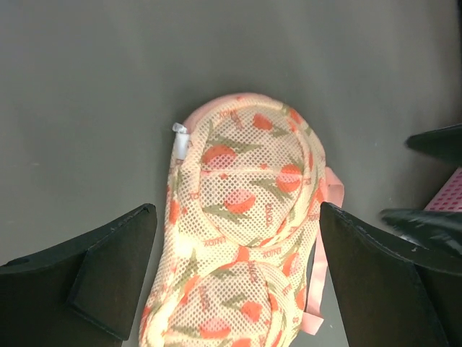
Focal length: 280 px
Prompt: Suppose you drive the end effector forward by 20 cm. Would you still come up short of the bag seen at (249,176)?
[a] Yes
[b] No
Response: [b] No

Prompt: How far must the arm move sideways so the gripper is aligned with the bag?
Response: right: 1.2 cm

